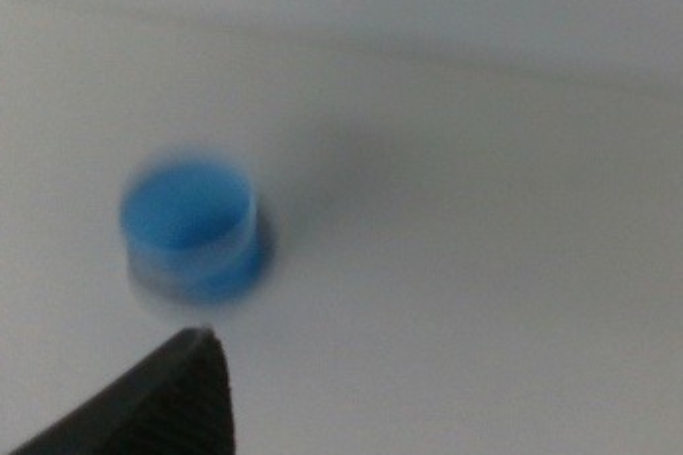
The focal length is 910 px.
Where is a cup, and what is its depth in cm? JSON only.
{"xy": [190, 222], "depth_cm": 51.1}
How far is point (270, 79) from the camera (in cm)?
64.5
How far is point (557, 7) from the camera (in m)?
0.593
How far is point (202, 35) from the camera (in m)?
0.664
